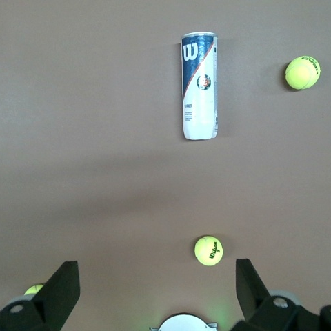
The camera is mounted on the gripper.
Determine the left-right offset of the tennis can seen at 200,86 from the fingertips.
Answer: Roughly 0.065 m right for the tennis can seen at 200,86.
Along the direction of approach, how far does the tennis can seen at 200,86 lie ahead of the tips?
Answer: 0.398 m.
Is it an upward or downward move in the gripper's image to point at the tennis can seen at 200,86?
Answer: The gripper should go up.
